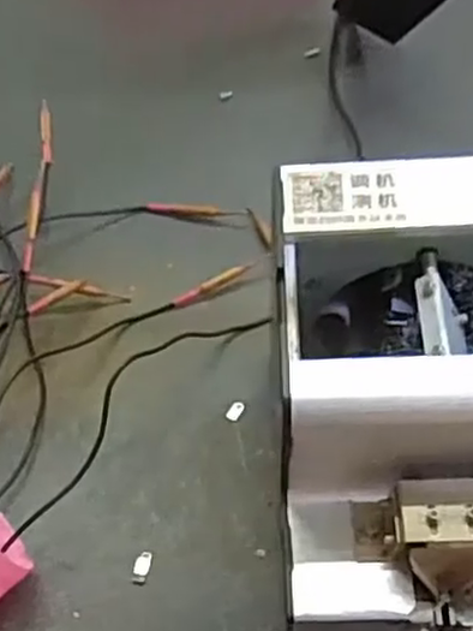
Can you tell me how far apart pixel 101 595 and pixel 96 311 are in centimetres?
17.7

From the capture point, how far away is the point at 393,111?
55.8 centimetres

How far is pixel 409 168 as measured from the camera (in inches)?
13.68

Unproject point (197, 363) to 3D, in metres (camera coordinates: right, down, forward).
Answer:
(-0.022, 0.028, 0.446)

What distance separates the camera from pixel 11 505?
0.412m

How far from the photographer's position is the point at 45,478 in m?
0.425

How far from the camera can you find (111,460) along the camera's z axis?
43.0 centimetres

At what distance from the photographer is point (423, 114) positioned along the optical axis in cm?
54.7

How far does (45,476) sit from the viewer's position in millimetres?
426

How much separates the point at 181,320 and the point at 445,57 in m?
0.259

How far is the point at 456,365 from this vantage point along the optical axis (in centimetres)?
29.0

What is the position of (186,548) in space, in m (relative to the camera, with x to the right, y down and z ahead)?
(-0.026, 0.122, 0.399)

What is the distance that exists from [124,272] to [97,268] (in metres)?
0.017

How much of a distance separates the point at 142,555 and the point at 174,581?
2.3 cm

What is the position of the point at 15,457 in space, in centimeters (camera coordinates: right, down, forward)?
(-12.6, 8.0, 43.5)

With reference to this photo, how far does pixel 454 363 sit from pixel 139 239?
279 mm

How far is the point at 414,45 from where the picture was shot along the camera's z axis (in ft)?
1.930
